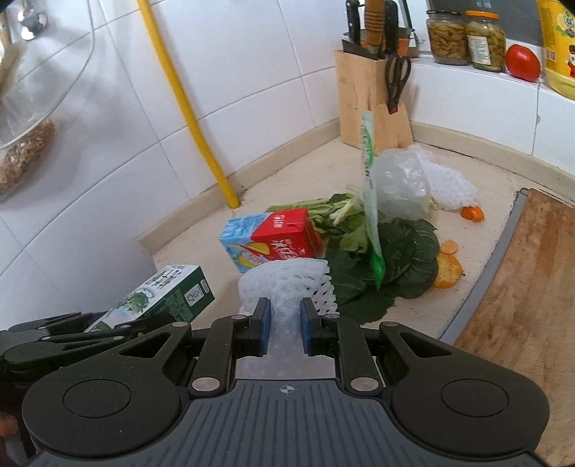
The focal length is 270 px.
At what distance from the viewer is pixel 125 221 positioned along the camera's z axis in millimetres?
417

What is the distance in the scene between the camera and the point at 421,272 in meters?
0.227

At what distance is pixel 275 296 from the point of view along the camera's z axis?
5.70 inches

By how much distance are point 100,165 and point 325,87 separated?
0.487 metres

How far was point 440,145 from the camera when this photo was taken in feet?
1.468

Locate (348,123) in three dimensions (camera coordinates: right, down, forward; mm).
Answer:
(125, -248, 500)

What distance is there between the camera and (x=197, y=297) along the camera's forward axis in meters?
0.226

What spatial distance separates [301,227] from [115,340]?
0.208 m

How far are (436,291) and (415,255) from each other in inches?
2.15

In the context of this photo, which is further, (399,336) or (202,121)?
(202,121)

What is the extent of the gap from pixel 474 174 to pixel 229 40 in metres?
0.490

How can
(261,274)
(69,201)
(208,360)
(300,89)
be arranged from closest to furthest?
(208,360)
(261,274)
(69,201)
(300,89)

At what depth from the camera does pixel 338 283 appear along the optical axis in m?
0.285

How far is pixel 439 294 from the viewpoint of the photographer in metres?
0.246

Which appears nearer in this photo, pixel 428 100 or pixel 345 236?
pixel 345 236

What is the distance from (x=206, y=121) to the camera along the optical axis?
16.83 inches

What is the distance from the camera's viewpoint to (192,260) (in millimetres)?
406

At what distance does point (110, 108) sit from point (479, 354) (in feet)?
1.833

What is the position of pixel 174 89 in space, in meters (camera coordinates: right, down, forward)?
(-0.184, -0.253, 0.358)

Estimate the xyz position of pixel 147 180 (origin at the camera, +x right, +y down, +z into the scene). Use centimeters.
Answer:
(-24.3, -11.0, 41.2)

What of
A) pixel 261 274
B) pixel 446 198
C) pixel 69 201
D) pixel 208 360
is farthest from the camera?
pixel 69 201

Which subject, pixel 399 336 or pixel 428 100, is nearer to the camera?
pixel 399 336

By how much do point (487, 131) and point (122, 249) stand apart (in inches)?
27.75
